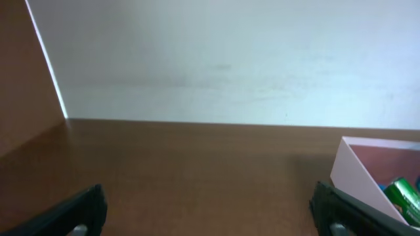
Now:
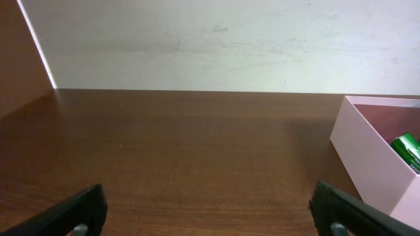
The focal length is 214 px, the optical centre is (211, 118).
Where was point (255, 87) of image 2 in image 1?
[257, 120]
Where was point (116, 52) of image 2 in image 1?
[125, 85]
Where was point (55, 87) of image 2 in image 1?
[66, 117]
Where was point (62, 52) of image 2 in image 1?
[74, 85]
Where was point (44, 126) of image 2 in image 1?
[55, 158]
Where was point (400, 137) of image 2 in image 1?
[396, 183]
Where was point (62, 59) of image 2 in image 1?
[75, 91]
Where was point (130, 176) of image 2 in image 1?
[136, 214]
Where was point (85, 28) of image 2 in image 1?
[98, 64]
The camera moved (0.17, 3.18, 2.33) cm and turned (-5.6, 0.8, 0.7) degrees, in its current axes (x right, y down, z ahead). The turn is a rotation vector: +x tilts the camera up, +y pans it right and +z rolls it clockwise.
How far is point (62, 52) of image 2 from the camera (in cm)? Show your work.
In image 1: (74, 85)
Lens distortion: small
Without the rotation = (74, 85) rotated by (5.6, -0.8, -0.7) degrees = (66, 65)
Shift in y = 65 - 52 = 13 px
Pixels from centre = 65 - 118 = -53 px
Depth = (focal length * move down - pixels from centre * move ahead) / shift = (214 * 3.18 - (-53) * 2.33) / 13 = (680.52 - (-123.49)) / 13 = 804.01 / 13 = 61.8 cm
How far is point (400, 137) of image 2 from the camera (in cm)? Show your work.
In image 1: (396, 183)
Lens distortion: small
Without the rotation = (396, 183) rotated by (5.6, -0.8, -0.7) degrees = (387, 158)
Shift in y = 158 - 137 = 21 px
Pixels from centre = 158 - 118 = 40 px
Depth = (focal length * move down - pixels from centre * move ahead) / shift = (214 * 3.18 - 40 * 2.33) / 21 = (680.52 - 93.2) / 21 = 587.32 / 21 = 28.0 cm
